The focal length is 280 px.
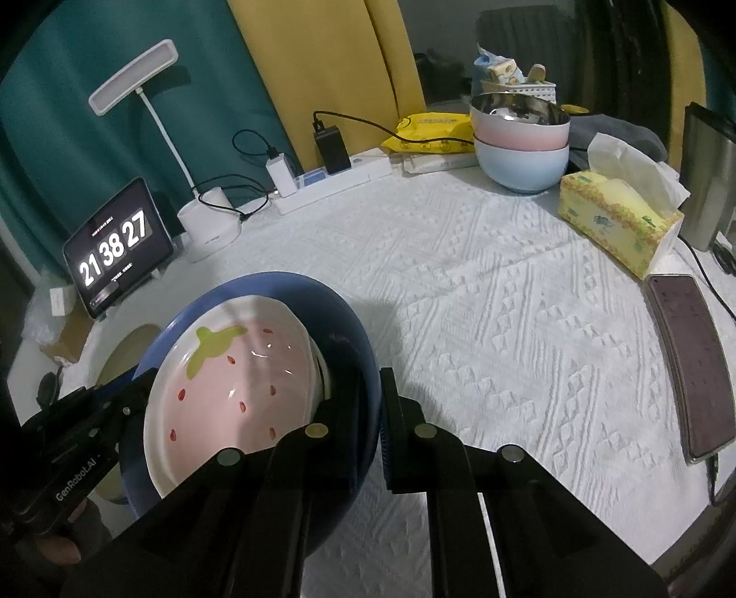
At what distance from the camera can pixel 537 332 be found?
0.571 ft

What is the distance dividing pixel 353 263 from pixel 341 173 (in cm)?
18.4

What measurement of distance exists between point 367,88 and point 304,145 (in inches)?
5.40

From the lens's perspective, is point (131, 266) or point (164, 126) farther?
point (131, 266)

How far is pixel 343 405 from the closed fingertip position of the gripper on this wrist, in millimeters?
38

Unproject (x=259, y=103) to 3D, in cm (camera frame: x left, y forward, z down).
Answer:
(17.3, 36.1, -32.3)

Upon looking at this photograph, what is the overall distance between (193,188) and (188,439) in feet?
1.324

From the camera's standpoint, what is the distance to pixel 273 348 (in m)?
0.154

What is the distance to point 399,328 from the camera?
214mm

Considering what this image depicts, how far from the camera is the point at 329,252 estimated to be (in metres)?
0.303

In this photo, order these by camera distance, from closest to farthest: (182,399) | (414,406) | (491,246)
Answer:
(414,406), (182,399), (491,246)

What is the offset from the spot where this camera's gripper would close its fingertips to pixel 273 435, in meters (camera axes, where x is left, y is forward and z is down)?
(0.055, 0.019, 0.044)

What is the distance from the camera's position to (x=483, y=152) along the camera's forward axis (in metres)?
0.261

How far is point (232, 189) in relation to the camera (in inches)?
17.08

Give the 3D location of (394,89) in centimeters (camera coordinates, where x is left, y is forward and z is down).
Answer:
(-4.6, 35.0, -32.7)

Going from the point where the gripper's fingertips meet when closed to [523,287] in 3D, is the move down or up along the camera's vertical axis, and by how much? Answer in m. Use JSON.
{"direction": "up", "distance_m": 0.046}

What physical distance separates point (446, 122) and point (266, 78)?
0.275 meters

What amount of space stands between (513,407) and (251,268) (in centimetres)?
31.0

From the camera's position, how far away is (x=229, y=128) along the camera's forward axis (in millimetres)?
365

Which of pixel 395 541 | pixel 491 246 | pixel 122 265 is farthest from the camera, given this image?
pixel 122 265

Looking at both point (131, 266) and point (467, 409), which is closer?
point (467, 409)

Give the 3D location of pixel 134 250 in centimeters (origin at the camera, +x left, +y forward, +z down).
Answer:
(41.3, 37.8, -8.8)

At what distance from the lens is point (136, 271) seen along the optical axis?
1.266 ft

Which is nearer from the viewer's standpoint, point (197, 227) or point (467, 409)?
point (467, 409)

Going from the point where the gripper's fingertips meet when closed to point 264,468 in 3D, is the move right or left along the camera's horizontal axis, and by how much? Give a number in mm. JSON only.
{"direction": "left", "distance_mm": 29}

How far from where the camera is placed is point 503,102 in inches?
9.82

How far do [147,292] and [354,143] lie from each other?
0.429 metres
